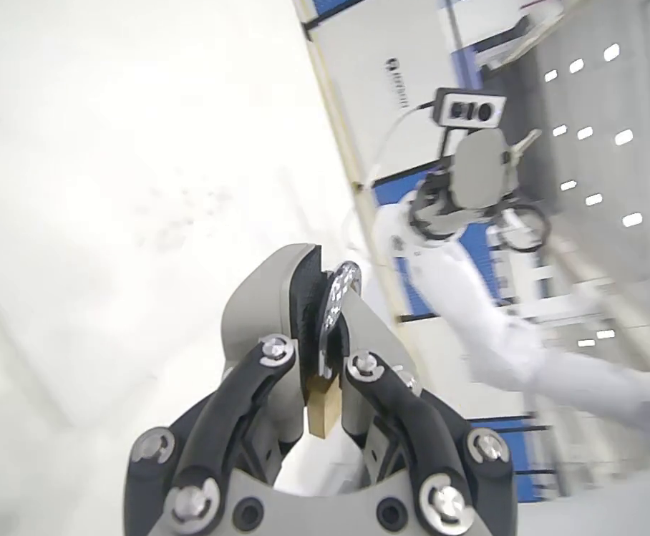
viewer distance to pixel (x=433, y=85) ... 275 centimeters
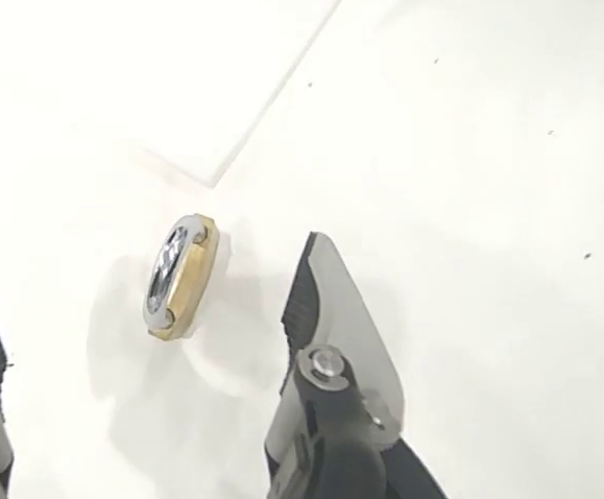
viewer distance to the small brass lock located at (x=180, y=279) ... 15 centimeters
